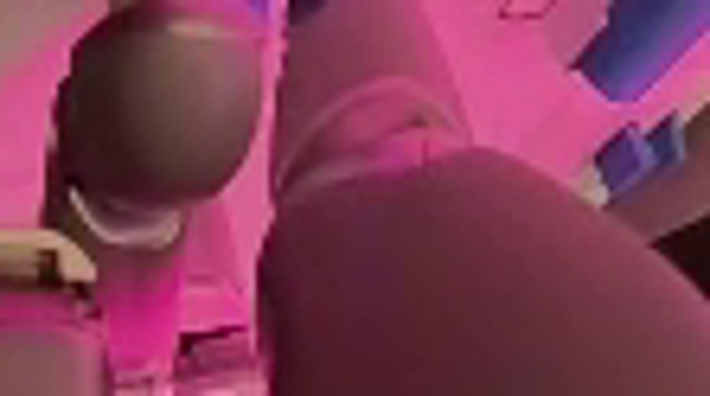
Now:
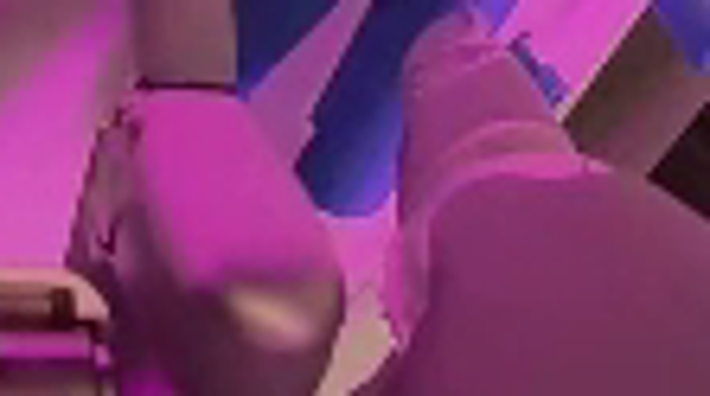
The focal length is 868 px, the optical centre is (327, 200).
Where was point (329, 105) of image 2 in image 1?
[626, 3]
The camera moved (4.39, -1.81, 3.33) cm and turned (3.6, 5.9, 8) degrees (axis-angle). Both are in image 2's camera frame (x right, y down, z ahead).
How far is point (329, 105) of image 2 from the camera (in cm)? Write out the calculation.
Match in image 1: (626, 3)
Lens distortion: too large to triangulate
Estimated depth ~ 17.4 cm
